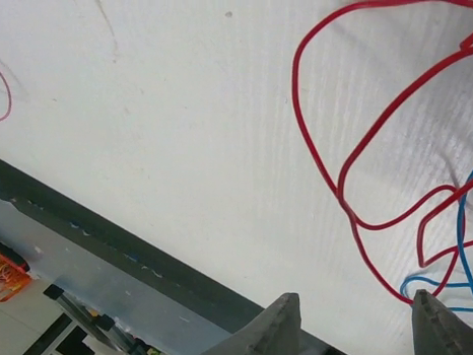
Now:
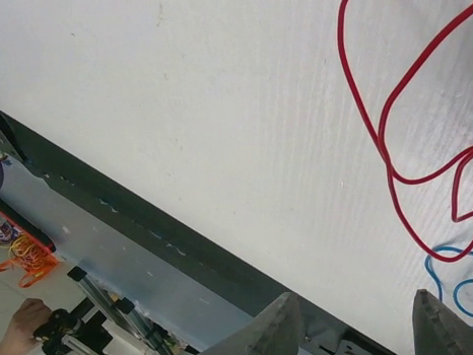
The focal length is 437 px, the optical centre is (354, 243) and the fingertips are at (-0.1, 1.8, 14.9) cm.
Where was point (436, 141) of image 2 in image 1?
[403, 178]
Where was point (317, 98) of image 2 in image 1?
[281, 135]
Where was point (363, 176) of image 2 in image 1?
[333, 210]
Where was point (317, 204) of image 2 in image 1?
[289, 234]
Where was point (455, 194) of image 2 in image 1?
[420, 238]
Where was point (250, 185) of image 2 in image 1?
[221, 214]
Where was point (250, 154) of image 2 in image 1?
[218, 185]
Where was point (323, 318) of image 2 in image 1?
[304, 337]
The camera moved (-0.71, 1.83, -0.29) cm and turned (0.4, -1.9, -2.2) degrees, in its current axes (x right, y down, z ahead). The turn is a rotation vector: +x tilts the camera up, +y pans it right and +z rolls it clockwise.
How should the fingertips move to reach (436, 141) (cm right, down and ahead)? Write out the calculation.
Same point in image 1: (403, 178)
Lens distortion: small
With the camera's turn undone = (403, 178) rotated by (-0.4, 1.9, 2.2) degrees = (420, 183)
Parallax in y = 183 - 141 = 42 px
Pixels from centre = 183 - 243 = -60 px
Depth = (focal length · move down - pixels from centre · move ahead) / parallax = (437 · 1.83 - (-60) · (-0.29)) / 42 = (799.71 - 17.4) / 42 = 782.31 / 42 = 18.6 cm
Right of the camera = (x - centre x) · depth / focal length = (436 - 354) · 18.6 / 437 = 3.5 cm
Down from the camera = (y - centre y) · depth / focal length = (141 - 243) · 18.6 / 437 = -4.3 cm
Offset = (right, down, depth) - fingertips = (3.5, -4.3, 18.6) - (-0.1, 1.8, 14.9) = (3.6, -6.1, 3.7) cm
Would the fingertips close on that exact spot? no
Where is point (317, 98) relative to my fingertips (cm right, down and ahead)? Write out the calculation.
Same point in image 1: (281, 135)
Lens distortion: small
With the camera's turn undone = (281, 135) rotated by (-0.4, 1.9, 2.2) degrees = (300, 136)
Parallax in y = 136 - 98 = 38 px
Pixels from centre = 136 - 243 = -107 px
Depth = (focal length · move down - pixels from centre · move ahead) / parallax = (437 · 1.83 - (-107) · (-0.29)) / 38 = (799.71 - 31.03) / 38 = 768.68 / 38 = 20.2 cm
Right of the camera = (x - centre x) · depth / focal length = (317 - 354) · 20.2 / 437 = -1.7 cm
Down from the camera = (y - centre y) · depth / focal length = (98 - 243) · 20.2 / 437 = -6.7 cm
Offset = (right, down, depth) - fingertips = (-1.7, -6.7, 20.2) - (-0.1, 1.8, 14.9) = (-1.6, -8.5, 5.3) cm
Would the fingertips close on that exact spot? no
